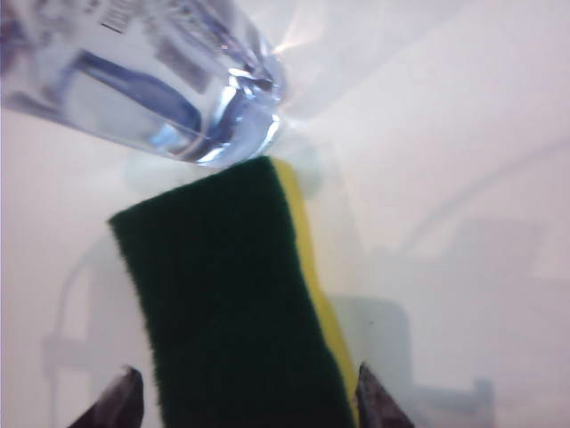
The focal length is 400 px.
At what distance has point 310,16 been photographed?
16.8 cm

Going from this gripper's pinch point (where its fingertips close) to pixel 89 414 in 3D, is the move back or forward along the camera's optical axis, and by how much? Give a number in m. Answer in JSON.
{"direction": "back", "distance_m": 0.017}

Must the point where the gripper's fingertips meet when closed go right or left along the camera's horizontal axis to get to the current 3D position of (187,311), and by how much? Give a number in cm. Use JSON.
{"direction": "left", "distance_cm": 2.9}

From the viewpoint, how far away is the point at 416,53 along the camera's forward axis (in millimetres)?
154

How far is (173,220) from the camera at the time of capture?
0.152 metres

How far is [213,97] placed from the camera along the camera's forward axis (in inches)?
4.78

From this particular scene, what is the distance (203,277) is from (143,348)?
0.066 m

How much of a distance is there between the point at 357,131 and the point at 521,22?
0.221 feet

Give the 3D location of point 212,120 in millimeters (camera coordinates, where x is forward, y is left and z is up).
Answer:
(129, 25, 29)

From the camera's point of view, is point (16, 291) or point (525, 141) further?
point (16, 291)

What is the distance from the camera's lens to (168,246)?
6.00 inches

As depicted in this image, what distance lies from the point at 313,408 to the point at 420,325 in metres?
0.050

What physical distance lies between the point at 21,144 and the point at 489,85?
8.87 inches

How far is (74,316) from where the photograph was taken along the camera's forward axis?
0.200 metres

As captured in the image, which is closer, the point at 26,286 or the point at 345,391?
the point at 345,391

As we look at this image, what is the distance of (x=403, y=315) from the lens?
15.2 cm

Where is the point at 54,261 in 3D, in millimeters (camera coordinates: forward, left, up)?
(206, 119, -25)

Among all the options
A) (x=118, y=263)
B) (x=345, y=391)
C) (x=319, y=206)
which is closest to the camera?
(x=345, y=391)

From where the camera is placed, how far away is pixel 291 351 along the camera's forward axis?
13.7cm

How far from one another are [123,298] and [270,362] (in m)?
0.090

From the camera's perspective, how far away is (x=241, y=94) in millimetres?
132

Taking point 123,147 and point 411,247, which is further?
point 123,147

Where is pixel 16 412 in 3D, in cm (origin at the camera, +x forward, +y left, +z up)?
(21.0, 14.3, -10.4)

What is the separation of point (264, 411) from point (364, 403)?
0.202 feet

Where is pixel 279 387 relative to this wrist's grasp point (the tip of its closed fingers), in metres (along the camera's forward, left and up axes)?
(0.042, -0.005, -0.022)

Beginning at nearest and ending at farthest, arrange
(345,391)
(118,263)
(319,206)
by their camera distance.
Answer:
1. (345,391)
2. (319,206)
3. (118,263)

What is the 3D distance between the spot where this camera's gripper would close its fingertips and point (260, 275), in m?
0.048
